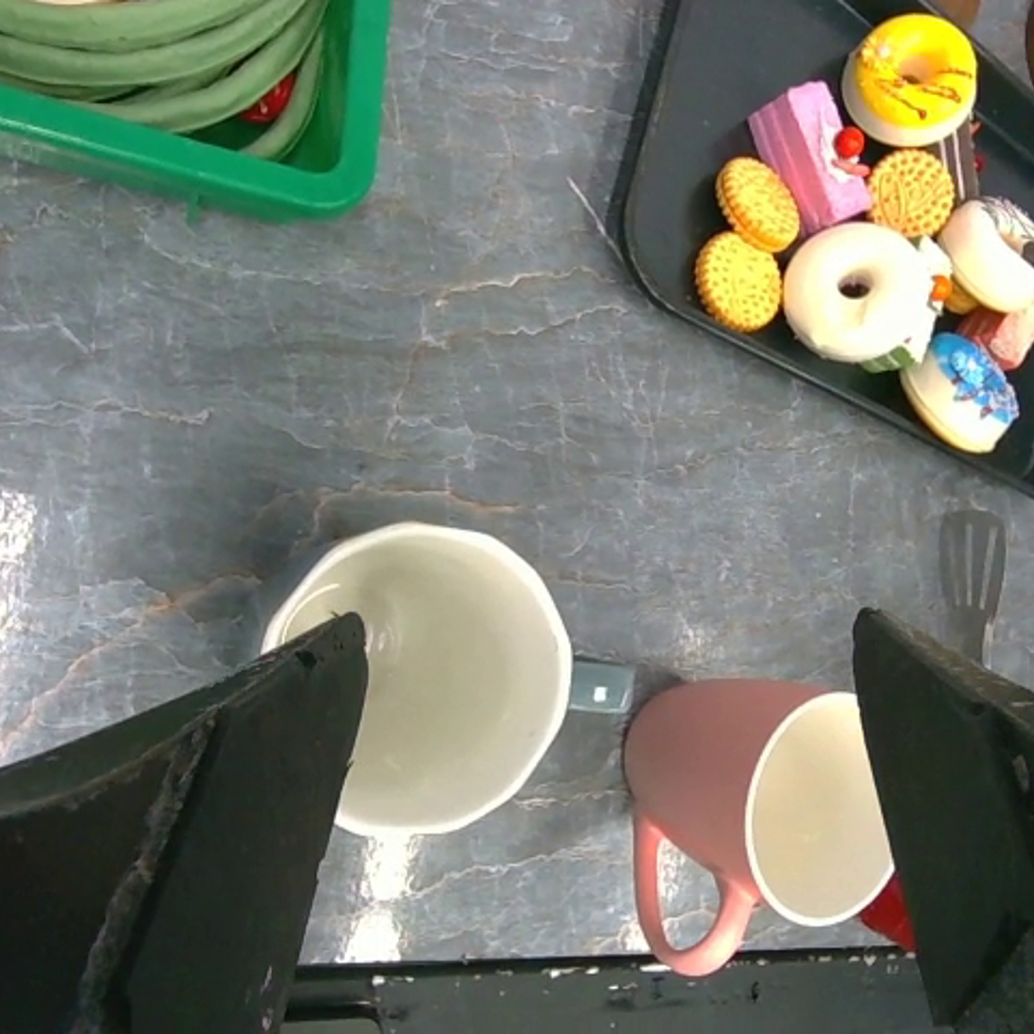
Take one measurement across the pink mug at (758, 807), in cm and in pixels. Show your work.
True span ≈ 8.7 cm
Edge pixels: (741, 678), (772, 907)
Span in pixels = √((772 - 741)² + (907 - 678)²) = 231 px
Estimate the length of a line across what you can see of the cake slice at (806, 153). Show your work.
True span ≈ 6.3 cm
Edge pixels: (784, 95), (833, 222)
Span in pixels = √((833 - 784)² + (222 - 95)²) = 136 px
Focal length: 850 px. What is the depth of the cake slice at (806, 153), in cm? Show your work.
Depth = focal length · true span / span in pixels = 850 · 6.3 / 136 = 39.4 cm
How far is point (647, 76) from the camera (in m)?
0.390
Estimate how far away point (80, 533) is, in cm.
27.7
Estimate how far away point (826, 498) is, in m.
0.444
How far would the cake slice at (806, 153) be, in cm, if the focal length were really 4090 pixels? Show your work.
Depth = focal length · true span / span in pixels = 4090 · 6.3 / 136 = 189.5 cm
